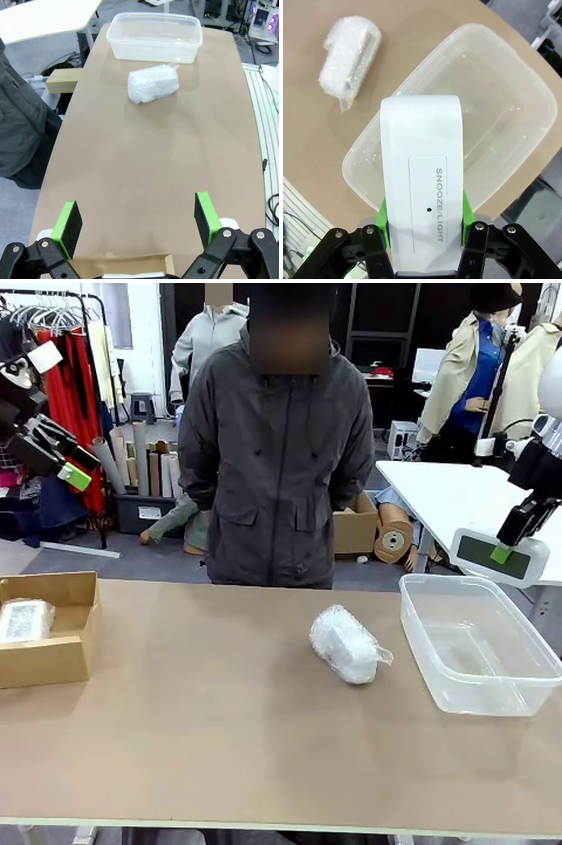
Could you estimate how far the cardboard box at x=122, y=263 is from the camera?
=> 43.2 centimeters
How far back from the lens is point x=122, y=179?
=> 52.8 centimeters
Determine whether point x=157, y=243 is positioned farther from the camera than point x=272, y=56.
=> no
Which object lies further away from the lens, point x=231, y=175 or point x=3, y=239?
=> point x=3, y=239
Estimate how far from the lens point x=166, y=227 is.
=> 46.6 centimeters
Is point x=78, y=13 more than 43 centimeters from where the picture was taken?
=> yes
